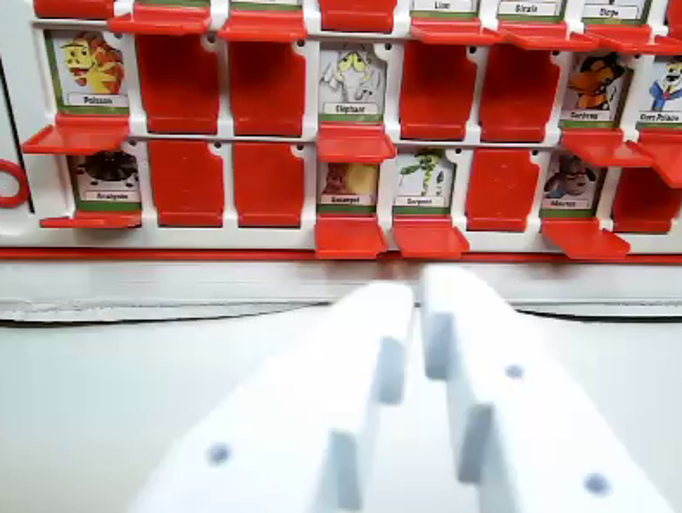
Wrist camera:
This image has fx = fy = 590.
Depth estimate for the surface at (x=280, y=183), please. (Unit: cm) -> 24.1 centimeters
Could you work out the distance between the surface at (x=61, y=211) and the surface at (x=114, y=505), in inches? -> 4.6 inches
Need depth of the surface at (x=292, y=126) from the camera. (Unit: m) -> 0.229 meters
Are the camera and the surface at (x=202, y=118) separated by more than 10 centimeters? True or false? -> true
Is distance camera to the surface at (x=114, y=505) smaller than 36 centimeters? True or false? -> true
